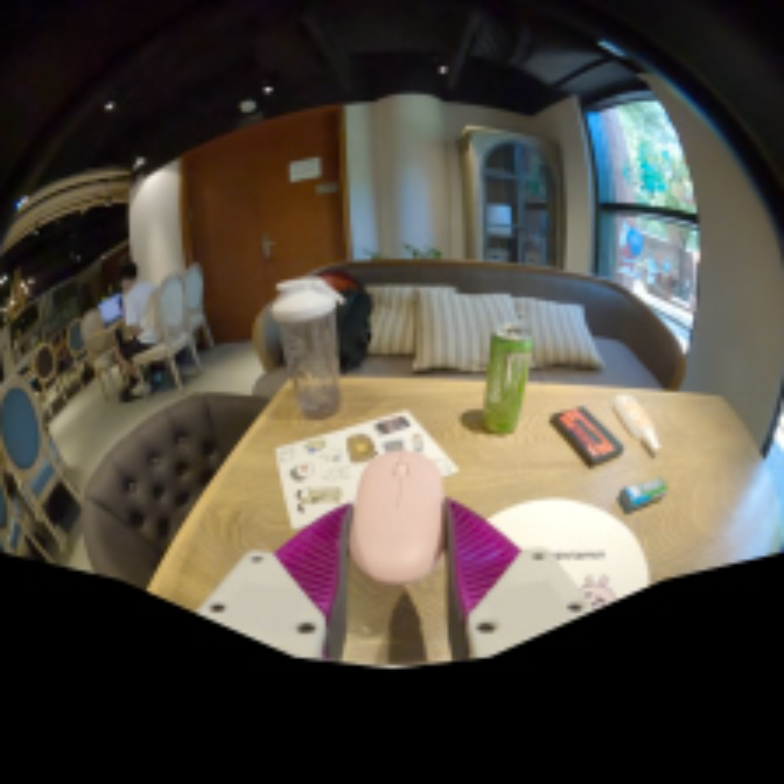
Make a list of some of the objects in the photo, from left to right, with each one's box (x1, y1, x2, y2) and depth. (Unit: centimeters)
- clear plastic bottle: [273, 276, 343, 420]; 39.6 cm
- sticker sheet: [276, 410, 458, 528]; 38.4 cm
- black backpack: [336, 290, 371, 374]; 129.6 cm
- striped pillow: [368, 284, 420, 357]; 129.7 cm
- striped pillow: [413, 290, 518, 371]; 116.1 cm
- glass door cabinet: [462, 130, 564, 266]; 203.7 cm
- green beverage can: [483, 322, 532, 434]; 37.5 cm
- white round placemat: [490, 500, 651, 609]; 22.7 cm
- striped pillow: [514, 298, 606, 371]; 112.3 cm
- black red cassette tape: [550, 406, 623, 466]; 37.4 cm

